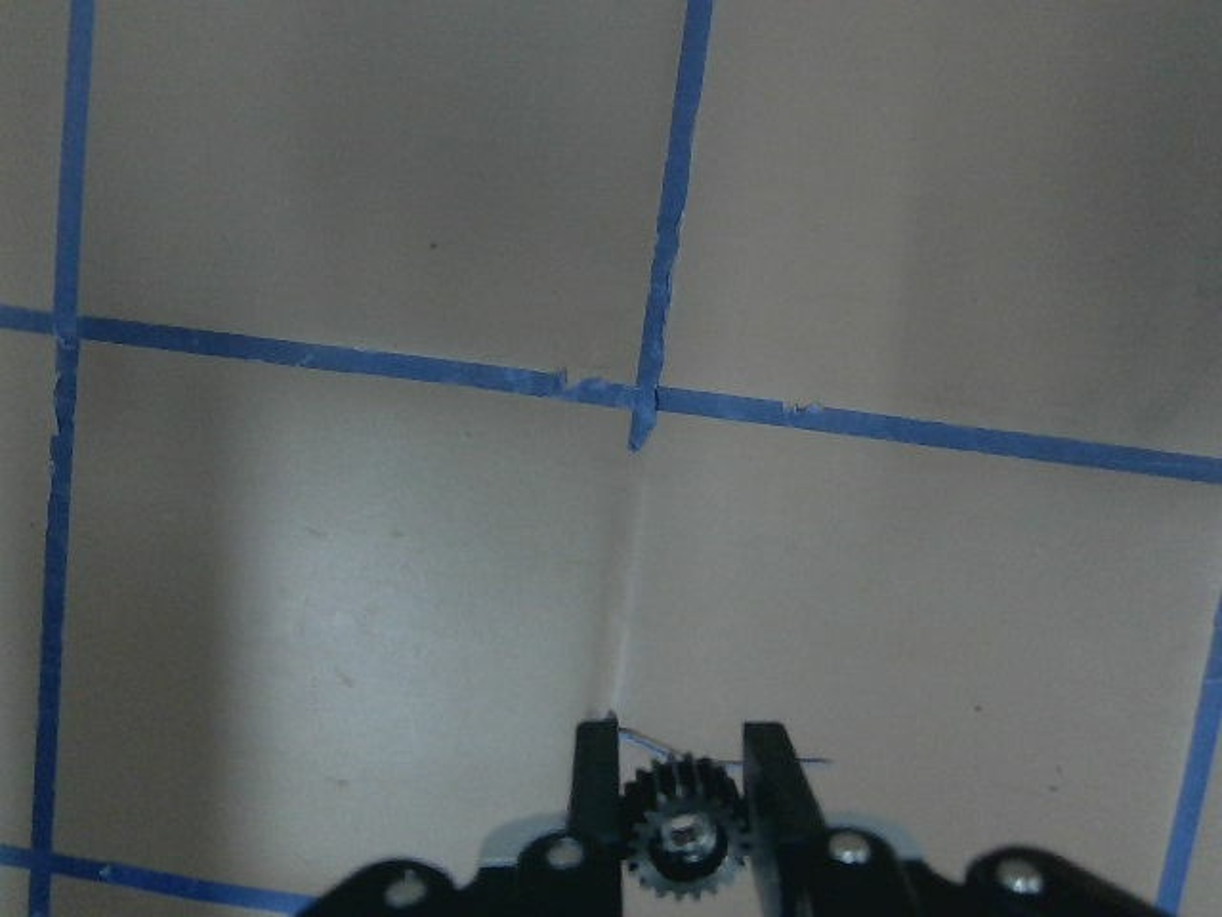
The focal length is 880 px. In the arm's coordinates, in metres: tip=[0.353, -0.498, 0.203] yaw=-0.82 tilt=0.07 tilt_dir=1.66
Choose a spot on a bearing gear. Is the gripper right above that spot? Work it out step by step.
Bearing gear: at (674, 837)
Where the gripper would land: (681, 784)
Gap right in the picture ~ -0.001 m
Gap up in the picture ~ -0.006 m
Picture right, in the arm's axes = (cos(yaw), sin(yaw)) = (cos(-0.82), sin(-0.82)) = (0.682, -0.731)
Picture up, in the arm's axes = (-sin(yaw), cos(yaw)) = (0.731, 0.682)
Move = gap right * picture right + gap up * picture up = -0.001 * (0.682, -0.731) + (-0.006) * (0.731, 0.682) = (-0.005, -0.003) m
Target = tip + move = (0.353, -0.498) + (-0.005, -0.003) = (0.348, -0.501) m
Distance to move = sqrt((-0.005)**2 + (-0.003)**2) = 0.006 m
Lined up (within 0.02 m)? 0.006 < 0.02, so yes
